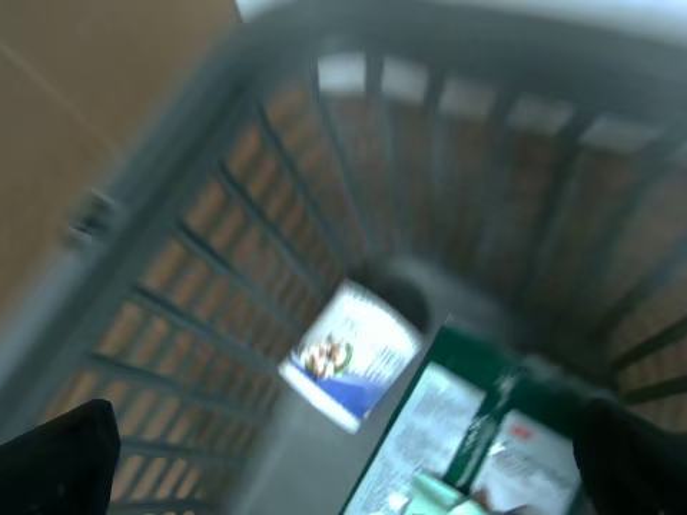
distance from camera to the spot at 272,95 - 242 mm
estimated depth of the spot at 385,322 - 343 mm
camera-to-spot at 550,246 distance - 284 mm
